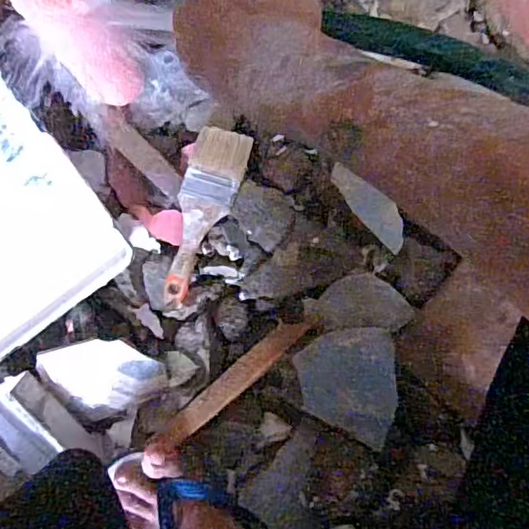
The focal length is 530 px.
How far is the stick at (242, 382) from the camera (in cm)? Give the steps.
Edge pixels: (156, 448), (309, 317)
Real span across the line of sight: about 20.8 cm
Span in the image = sqrt((309 - 156)^2 + (448 - 317)^2) = 201 px
Distance = focal length * real span / span in the image = 530 * 20.8 / 201 = 54.8 cm
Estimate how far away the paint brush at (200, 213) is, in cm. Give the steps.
Edge pixels: (224, 129), (177, 307)
Real span across the line of sight: about 19.8 cm
Span in the image = sqrt((224 - 177)^2 + (307 - 129)^2) = 184 px
Distance = focal length * real span / span in the image = 530 * 19.8 / 184 = 57.0 cm
